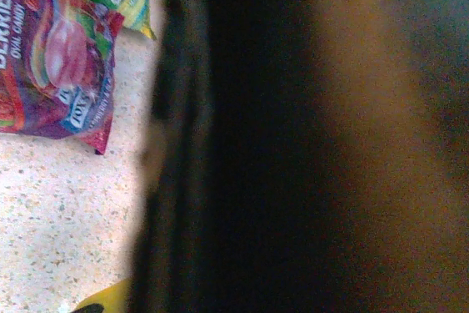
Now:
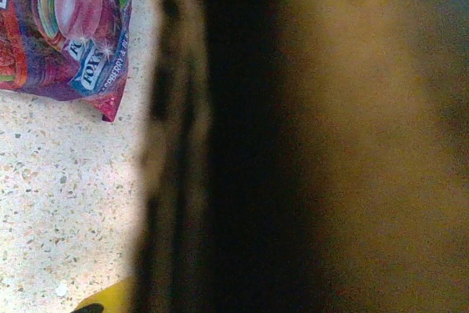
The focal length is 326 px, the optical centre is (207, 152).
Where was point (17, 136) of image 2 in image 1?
[20, 171]
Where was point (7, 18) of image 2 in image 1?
[6, 76]
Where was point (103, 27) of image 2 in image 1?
[88, 75]
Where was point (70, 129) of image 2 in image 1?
[66, 164]
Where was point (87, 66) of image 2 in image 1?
[75, 108]
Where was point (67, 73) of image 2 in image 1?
[58, 114]
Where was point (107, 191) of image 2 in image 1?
[103, 217]
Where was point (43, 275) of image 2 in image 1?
[46, 294]
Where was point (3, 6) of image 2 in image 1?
[3, 66]
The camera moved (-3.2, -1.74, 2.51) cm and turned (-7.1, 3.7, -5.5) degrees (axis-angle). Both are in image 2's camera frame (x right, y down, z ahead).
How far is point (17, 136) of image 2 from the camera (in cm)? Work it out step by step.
Match in image 1: (20, 171)
Lens distortion: small
Without the rotation = (20, 171) rotated by (7.1, -3.7, 5.5) degrees = (-9, 111)
Shift in x = -9 − 17 = -26 px
Pixels from centre = -9 − 207 = -216 px
Depth = (focal length × move right − pixels from centre × move ahead) / shift = (326 × (-3.2) − (-216) × 2.51) / (-26) = (-1043.2 − (-542.16)) / (-26) = -501.04 / (-26) = 19.3 cm
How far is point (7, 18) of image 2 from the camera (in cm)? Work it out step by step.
Match in image 1: (6, 76)
Lens distortion: small
Without the rotation = (6, 76) rotated by (7.1, -3.7, 5.5) degrees = (-23, 5)
Shift in x = -23 − 7 = -30 px
Pixels from centre = -23 − 207 = -230 px
Depth = (focal length × move right − pixels from centre × move ahead) / shift = (326 × (-3.2) − (-230) × 2.51) / (-30) = (-1043.2 − (-577.3)) / (-30) = -465.9 / (-30) = 15.5 cm
